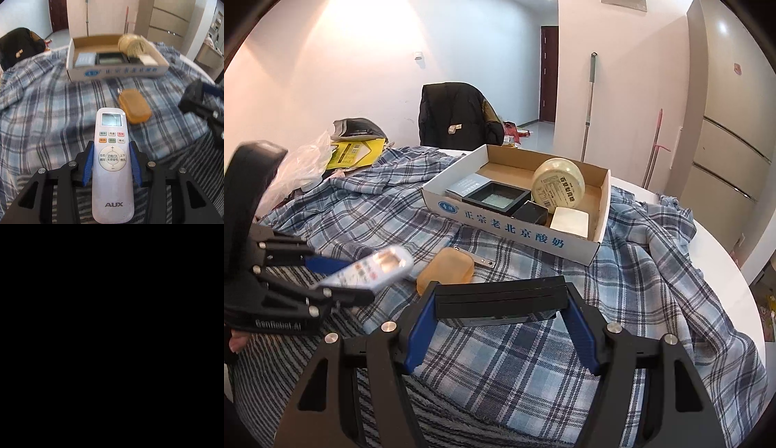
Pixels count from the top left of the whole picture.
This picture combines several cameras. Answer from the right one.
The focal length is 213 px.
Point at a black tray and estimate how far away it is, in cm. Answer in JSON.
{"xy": [496, 198], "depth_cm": 28.8}
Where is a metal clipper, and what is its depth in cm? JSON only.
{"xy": [485, 262], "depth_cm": 22.7}
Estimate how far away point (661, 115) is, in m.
0.799
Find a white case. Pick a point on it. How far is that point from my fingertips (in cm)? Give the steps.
Where the fingertips would meet: at (500, 288), depth ~ 12.9 cm
White case: at (569, 219), depth ~ 24.9 cm
Ahead = object depth - fingertip depth = 24.9 - 12.9 = 12.0 cm
Right of the fingertips ~ 8.4 cm
Down from the fingertips ~ -4.9 cm
Straight-line distance = sqrt(ahead**2 + right**2 + down**2) = sqrt(12.0**2 + 8.4**2 + (-4.9)**2) = 15.4 cm
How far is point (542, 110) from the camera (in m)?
3.783
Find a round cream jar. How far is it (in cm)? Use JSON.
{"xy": [558, 180], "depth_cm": 25.2}
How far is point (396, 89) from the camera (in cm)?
141.9
